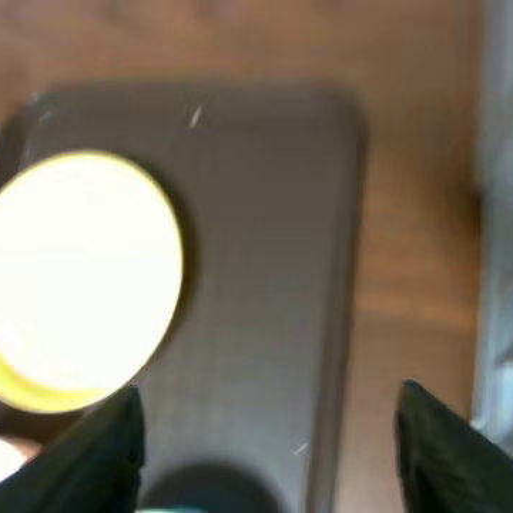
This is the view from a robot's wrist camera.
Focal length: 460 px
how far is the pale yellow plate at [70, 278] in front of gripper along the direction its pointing Looks like 238mm.
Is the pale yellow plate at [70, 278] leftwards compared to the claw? yes
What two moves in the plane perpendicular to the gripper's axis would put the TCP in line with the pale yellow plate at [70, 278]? Move the gripper 146mm to the left and 91mm down.
